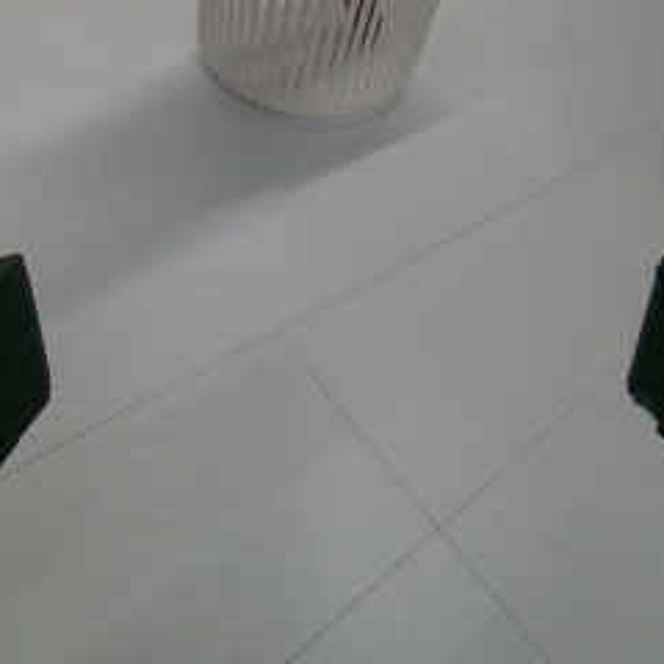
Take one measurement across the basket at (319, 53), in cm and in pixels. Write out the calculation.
Physical size ≈ 11.1 cm
Opposite edges: (203, 60), (416, 60)
Apparent size = 416 − 203 = 213 px
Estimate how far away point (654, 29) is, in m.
0.472
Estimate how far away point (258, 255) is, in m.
0.256
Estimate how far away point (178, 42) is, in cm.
33.1
